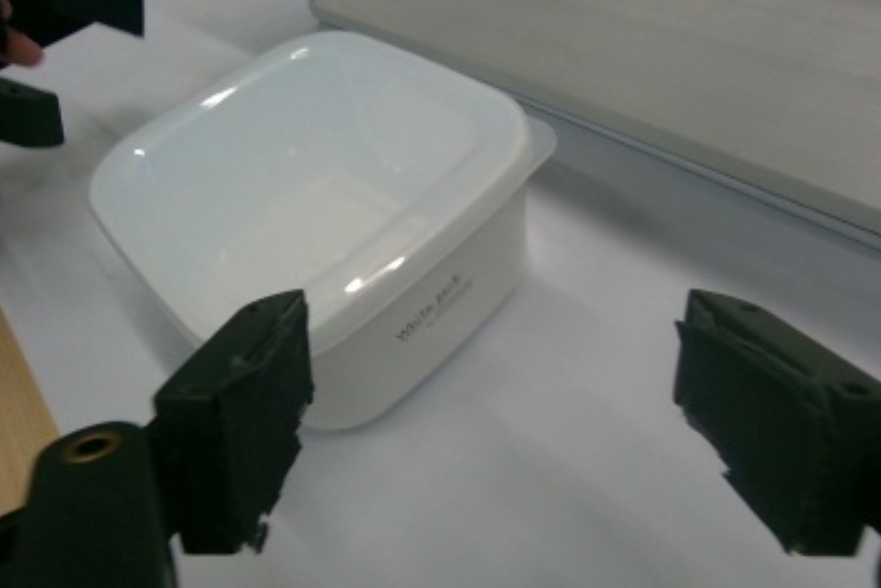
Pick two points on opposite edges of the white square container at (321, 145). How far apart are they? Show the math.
True size ≈ 12.6 cm
Opposite edges: (219, 83), (468, 332)
Size in the image = sqrt((468 - 219)^2 + (332 - 83)^2) = 352 px
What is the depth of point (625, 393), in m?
0.17
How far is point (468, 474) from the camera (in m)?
0.16
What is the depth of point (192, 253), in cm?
14.9
